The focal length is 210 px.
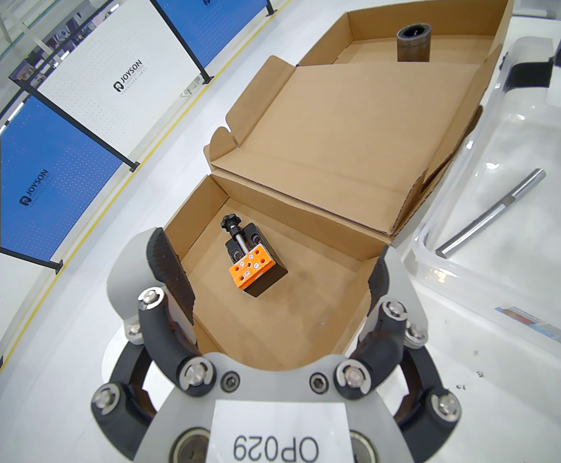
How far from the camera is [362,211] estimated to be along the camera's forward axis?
21.3cm

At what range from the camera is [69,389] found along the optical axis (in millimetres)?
1284

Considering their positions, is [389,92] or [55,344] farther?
[55,344]

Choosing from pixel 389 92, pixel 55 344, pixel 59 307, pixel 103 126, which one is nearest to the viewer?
pixel 389 92

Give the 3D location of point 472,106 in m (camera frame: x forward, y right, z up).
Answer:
(0.181, 0.190, 0.122)

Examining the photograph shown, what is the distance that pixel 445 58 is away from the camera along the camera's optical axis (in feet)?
1.116

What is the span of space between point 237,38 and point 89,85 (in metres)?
1.882

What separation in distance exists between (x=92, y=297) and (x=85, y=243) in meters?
0.743

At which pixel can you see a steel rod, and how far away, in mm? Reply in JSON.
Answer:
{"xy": [490, 218], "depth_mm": 207}

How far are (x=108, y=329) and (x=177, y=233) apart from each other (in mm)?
1537

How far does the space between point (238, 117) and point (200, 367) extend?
0.406m

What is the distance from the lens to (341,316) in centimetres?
23.9

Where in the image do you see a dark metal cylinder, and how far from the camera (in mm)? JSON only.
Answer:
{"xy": [413, 44], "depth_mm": 303}

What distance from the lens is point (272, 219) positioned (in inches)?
13.56

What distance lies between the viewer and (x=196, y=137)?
200.4cm

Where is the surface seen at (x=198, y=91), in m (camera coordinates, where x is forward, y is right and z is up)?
(2.494, -0.887, 1.754)

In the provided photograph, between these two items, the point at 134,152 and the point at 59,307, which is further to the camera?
the point at 134,152

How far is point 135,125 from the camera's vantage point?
217.2 cm

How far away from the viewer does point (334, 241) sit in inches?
10.24
